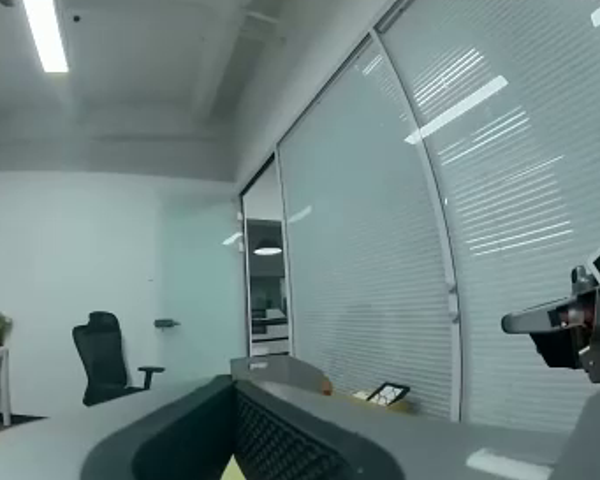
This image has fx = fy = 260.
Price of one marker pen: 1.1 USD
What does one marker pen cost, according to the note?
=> One marker pen costs 1.1 USD.
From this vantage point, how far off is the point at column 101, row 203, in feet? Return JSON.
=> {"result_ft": 7.1}
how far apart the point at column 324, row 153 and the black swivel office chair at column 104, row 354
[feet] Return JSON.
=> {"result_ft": 7.4}
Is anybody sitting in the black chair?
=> No, it's empty.
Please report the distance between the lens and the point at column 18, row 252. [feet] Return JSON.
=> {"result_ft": 5.4}
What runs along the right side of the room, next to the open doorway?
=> A glass partition wall
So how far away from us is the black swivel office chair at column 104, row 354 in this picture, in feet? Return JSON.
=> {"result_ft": 5.5}
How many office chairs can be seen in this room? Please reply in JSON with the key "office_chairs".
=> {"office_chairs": 1}
